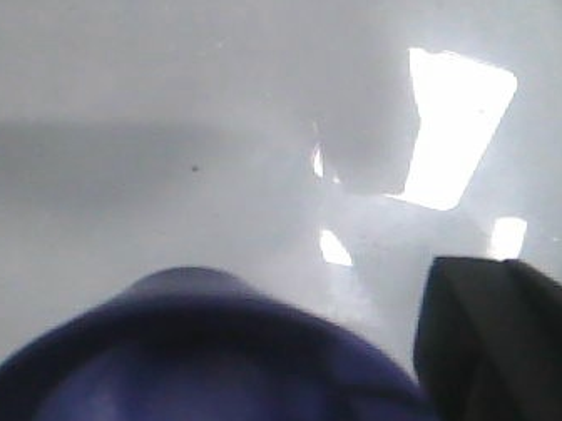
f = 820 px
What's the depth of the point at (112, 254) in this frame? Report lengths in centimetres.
15.3

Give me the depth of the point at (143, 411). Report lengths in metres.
0.102

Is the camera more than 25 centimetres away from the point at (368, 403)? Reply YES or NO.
NO

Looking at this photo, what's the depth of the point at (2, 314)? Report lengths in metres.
0.155

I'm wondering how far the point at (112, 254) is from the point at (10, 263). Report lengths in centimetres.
1.9

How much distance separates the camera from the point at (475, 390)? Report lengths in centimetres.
9.6

